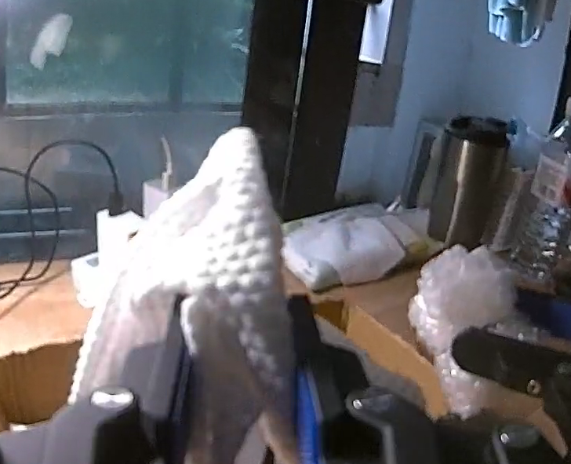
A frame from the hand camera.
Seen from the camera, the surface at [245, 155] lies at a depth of 11.6cm.
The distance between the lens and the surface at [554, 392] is 14.2cm.
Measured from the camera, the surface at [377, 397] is 8.3cm away.
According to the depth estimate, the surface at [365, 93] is 230.8cm from the camera.
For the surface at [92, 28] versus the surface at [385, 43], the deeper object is the surface at [385, 43].
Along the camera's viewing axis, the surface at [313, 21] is 57.2cm out.
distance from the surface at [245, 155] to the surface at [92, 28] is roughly 46.8cm
